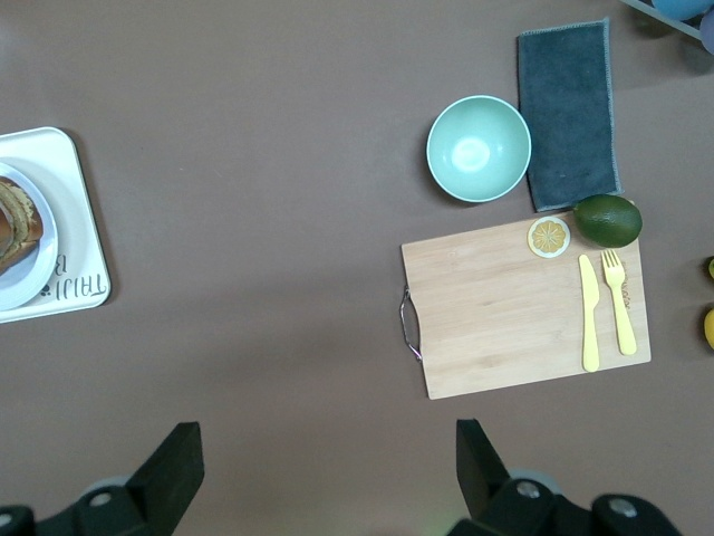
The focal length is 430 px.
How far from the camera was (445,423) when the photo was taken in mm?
655

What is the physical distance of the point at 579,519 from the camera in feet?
0.33

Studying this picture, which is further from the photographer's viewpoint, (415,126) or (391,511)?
(391,511)

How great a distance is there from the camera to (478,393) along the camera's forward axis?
646mm

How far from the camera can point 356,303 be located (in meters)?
0.64

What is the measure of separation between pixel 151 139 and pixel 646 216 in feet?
2.34

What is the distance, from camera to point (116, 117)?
610 millimetres

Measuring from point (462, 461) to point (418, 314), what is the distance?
1.601 ft

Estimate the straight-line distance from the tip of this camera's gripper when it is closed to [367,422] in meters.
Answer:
0.53

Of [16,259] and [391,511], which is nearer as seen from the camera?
[16,259]

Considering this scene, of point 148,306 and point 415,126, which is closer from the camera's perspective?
point 415,126

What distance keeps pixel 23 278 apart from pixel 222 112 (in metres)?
0.39

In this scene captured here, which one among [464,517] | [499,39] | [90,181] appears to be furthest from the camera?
[464,517]

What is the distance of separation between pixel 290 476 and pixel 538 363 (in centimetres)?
41.8

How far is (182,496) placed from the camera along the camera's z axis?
132 millimetres

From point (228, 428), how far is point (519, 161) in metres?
0.58

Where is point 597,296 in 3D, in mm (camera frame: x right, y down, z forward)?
(340, 38, 613)

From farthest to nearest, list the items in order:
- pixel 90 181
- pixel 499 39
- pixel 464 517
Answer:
pixel 464 517 → pixel 90 181 → pixel 499 39

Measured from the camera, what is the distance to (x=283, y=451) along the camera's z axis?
67.2cm

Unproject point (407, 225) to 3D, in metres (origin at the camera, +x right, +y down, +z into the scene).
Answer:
(0.069, -0.064, 0.618)

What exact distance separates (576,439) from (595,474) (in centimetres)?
6.6

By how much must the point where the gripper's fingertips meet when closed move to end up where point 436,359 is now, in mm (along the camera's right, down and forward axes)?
(124, 71, 470)

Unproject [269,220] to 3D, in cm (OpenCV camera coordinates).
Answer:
(-13.0, -7.1, 62.3)

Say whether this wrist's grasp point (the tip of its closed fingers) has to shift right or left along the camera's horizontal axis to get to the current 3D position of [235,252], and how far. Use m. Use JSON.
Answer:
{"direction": "left", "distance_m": 0.170}

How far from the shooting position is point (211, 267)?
0.64 meters

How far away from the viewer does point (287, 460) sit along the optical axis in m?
0.67

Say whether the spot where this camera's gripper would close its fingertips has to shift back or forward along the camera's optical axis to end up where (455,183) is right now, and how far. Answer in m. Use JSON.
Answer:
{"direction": "forward", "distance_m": 0.427}
